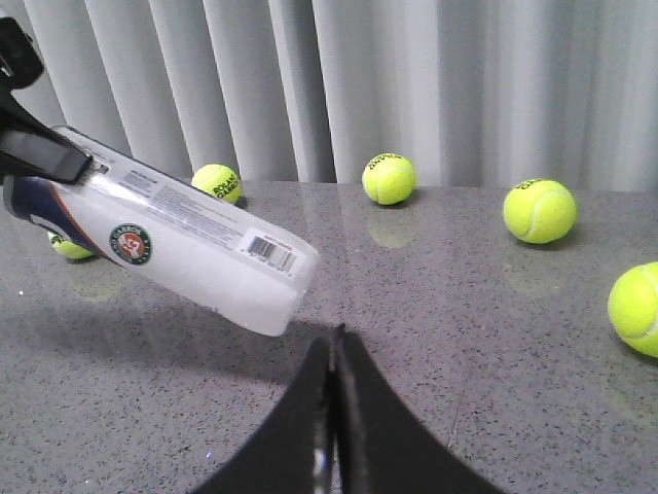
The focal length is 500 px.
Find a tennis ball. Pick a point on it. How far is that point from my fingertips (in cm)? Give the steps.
Where the fingertips would meet: at (338, 374), depth ~ 11.7 cm
Tennis ball: at (540, 210), depth ~ 48.9 cm
Ahead = object depth - fingertip depth = 48.9 - 11.7 = 37.2 cm
Right of the fingertips ~ 20.3 cm
Down from the fingertips ~ -5.6 cm
Total distance = sqrt(ahead**2 + right**2 + down**2) = sqrt(37.2**2 + 20.3**2 + (-5.6)**2) = 42.7 cm
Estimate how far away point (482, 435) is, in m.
0.325
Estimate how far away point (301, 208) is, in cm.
69.9
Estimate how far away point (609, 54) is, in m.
0.587
